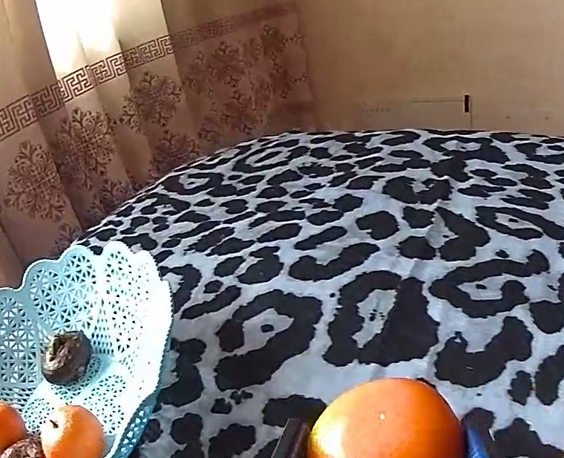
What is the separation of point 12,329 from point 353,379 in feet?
0.88

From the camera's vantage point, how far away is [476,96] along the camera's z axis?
1.45 meters

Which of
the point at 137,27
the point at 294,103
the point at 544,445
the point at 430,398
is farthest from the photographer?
the point at 294,103

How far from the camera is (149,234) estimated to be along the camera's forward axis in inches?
16.76

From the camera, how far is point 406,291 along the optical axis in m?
0.27

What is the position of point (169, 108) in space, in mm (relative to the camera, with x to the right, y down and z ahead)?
(-283, -298, 1081)

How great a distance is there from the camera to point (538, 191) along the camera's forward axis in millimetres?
335

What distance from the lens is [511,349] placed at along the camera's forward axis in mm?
213

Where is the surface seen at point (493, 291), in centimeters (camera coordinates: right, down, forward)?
(12.5, 3.5, 24.9)

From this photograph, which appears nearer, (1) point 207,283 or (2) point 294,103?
(1) point 207,283

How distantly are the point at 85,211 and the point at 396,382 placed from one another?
2.660ft

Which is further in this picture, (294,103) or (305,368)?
(294,103)

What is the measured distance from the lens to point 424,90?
1523 millimetres

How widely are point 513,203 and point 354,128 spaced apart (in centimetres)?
142.7

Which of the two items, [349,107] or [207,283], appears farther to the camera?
[349,107]

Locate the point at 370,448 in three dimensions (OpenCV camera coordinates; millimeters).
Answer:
(19, 50, 95)

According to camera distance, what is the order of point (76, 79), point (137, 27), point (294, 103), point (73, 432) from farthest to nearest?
1. point (294, 103)
2. point (137, 27)
3. point (76, 79)
4. point (73, 432)

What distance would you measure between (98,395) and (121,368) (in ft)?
0.08

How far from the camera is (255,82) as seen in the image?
1.44 meters

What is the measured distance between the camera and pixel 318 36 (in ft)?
5.20

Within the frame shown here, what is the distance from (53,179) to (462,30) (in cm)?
129.5

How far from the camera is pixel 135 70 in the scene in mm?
980

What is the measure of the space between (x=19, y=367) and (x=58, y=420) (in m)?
0.11
